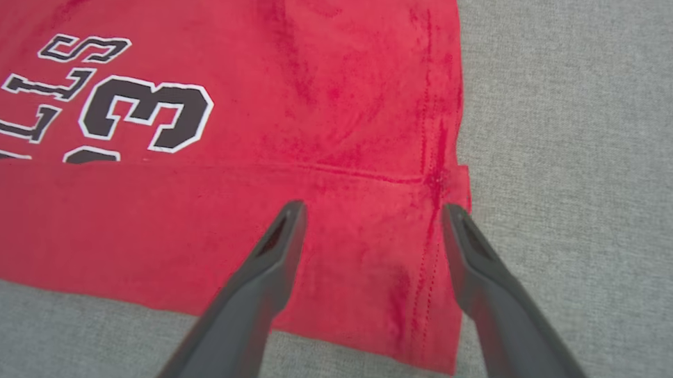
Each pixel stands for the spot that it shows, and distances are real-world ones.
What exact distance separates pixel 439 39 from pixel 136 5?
0.713ft

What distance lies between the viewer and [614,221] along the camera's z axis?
14.9 centimetres

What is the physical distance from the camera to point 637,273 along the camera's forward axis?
5.52 inches

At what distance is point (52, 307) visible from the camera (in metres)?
0.184

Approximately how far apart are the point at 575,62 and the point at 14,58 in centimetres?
37.5

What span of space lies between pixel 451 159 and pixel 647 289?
10.2 centimetres

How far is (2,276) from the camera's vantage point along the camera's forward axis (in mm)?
192

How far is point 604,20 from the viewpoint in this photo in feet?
0.628

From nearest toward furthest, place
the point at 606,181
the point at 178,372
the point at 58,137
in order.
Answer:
the point at 178,372 → the point at 606,181 → the point at 58,137

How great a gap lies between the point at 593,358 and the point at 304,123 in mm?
171

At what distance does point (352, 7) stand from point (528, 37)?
0.109 m

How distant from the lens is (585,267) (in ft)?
0.475

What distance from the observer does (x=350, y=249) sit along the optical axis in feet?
0.521

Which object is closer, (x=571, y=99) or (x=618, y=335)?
(x=618, y=335)

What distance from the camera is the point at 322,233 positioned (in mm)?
163

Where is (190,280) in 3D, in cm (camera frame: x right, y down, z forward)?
(-7.0, 4.4, 16.8)

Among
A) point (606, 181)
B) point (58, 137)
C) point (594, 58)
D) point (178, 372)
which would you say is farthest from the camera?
point (58, 137)

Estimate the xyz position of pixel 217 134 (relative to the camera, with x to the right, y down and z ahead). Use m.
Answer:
(-0.066, -0.031, 0.195)

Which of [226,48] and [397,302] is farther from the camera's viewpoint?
[226,48]

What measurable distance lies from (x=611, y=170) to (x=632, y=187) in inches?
0.48

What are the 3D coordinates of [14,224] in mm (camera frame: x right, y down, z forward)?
(-181, 20, 197)

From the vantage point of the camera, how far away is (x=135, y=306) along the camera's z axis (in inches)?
6.92

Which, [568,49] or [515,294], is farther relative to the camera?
[568,49]
